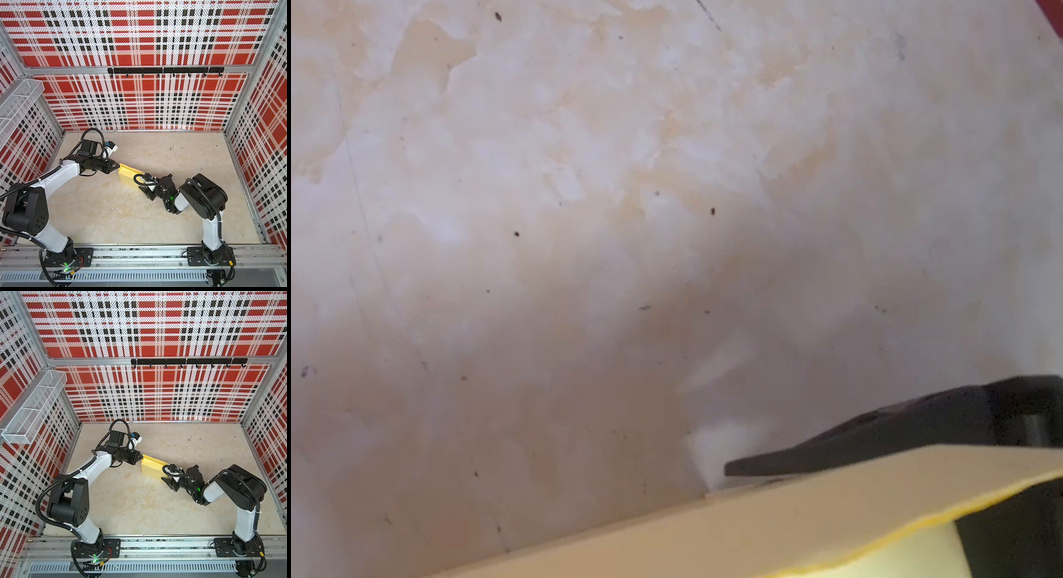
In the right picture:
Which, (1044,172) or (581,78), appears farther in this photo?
(1044,172)

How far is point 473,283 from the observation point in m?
0.24

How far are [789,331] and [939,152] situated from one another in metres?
0.19

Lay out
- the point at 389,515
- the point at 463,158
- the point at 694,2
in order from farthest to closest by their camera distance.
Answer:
the point at 694,2
the point at 463,158
the point at 389,515

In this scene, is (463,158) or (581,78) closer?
(463,158)

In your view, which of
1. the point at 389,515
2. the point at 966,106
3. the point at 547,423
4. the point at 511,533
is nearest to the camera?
the point at 389,515

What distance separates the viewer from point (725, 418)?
29.7 centimetres

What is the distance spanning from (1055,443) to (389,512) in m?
0.22

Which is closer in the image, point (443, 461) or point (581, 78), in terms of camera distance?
point (443, 461)

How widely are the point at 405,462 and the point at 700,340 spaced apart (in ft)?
0.48

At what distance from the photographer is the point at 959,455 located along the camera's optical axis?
199mm

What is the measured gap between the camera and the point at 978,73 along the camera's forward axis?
53.7 centimetres

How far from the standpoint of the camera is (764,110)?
1.272 feet

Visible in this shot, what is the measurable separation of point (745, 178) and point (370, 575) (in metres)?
0.26

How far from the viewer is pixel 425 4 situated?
28.0 cm

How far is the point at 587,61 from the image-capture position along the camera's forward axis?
0.32 metres

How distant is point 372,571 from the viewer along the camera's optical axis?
7.28 inches

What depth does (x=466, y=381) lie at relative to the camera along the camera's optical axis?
229mm

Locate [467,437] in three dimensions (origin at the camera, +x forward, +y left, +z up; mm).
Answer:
(222, 78, -52)

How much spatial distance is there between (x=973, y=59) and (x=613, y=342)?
1.260 ft

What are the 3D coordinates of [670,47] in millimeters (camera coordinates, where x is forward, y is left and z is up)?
(362, 9, 116)

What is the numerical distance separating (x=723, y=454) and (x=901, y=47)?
31.5 cm

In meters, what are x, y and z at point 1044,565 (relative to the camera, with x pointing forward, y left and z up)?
(0.219, -0.108, -0.081)
